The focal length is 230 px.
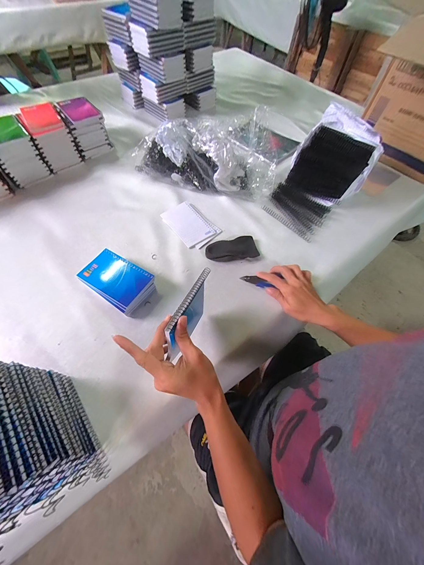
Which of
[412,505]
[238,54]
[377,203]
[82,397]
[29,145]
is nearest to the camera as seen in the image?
[412,505]

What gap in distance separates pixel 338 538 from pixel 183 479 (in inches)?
39.62

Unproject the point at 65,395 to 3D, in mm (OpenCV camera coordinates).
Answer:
(-216, 167, 332)

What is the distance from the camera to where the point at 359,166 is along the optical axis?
0.585 meters

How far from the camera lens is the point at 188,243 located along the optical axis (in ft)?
1.728

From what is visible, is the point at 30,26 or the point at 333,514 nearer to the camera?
the point at 333,514

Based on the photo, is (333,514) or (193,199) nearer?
(333,514)

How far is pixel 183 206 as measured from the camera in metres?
0.585

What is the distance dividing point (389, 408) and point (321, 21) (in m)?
2.332

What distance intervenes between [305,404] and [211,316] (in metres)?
0.220

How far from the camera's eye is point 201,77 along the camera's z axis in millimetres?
764

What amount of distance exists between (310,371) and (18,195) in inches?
30.55

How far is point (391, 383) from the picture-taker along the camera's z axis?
0.228m

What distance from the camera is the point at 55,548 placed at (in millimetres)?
781

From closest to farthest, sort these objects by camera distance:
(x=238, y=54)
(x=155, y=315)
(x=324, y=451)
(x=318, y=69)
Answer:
1. (x=324, y=451)
2. (x=155, y=315)
3. (x=238, y=54)
4. (x=318, y=69)

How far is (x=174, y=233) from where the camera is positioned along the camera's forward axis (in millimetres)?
544

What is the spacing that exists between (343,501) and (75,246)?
1.930ft

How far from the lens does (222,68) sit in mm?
1214

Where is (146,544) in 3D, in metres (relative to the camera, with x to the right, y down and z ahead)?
(-0.240, 0.962, 0.830)

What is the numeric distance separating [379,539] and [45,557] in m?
1.208

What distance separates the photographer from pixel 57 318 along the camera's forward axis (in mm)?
426

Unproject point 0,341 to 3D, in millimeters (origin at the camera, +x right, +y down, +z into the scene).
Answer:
(-371, 103, 397)

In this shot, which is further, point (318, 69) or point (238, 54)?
point (318, 69)
